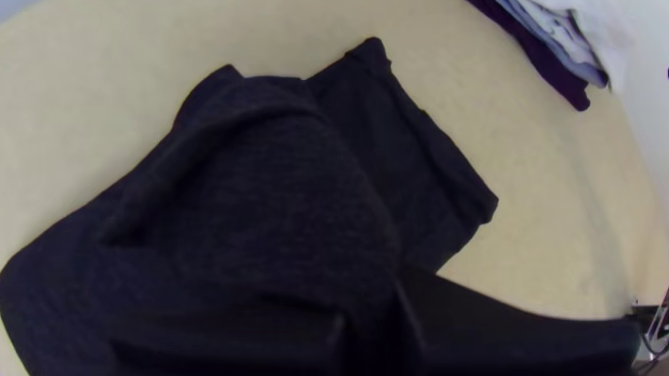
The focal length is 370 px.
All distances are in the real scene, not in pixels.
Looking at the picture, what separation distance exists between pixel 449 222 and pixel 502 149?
0.397ft

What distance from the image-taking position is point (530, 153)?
37.2cm

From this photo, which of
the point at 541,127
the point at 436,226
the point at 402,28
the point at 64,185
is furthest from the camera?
the point at 541,127

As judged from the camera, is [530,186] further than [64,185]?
Yes

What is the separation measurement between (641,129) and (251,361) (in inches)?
74.89

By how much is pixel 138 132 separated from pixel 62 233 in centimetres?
9.2

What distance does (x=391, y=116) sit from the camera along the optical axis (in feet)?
0.97

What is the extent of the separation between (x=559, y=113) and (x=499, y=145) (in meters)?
0.14

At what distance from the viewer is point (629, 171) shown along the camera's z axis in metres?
0.47

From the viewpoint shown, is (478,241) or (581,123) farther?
(581,123)

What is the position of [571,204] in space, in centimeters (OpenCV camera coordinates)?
(28.9, 2.4, 38.7)

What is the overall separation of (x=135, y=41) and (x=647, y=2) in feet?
6.03

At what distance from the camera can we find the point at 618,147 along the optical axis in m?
0.46

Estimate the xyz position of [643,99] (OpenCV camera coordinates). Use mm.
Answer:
(1402, -392, 1208)

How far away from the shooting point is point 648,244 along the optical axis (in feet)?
1.51

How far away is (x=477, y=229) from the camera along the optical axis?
1.016 feet

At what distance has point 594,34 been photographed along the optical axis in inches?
13.36

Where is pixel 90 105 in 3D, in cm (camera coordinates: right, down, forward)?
(-18.5, -5.8, 22.8)

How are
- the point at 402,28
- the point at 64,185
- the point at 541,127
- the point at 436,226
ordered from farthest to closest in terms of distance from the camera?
the point at 541,127 → the point at 402,28 → the point at 436,226 → the point at 64,185

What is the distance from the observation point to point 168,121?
24.8 centimetres

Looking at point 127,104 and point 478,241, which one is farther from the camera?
point 478,241

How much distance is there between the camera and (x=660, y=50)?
3.437 feet

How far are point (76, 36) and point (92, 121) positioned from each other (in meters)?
0.08
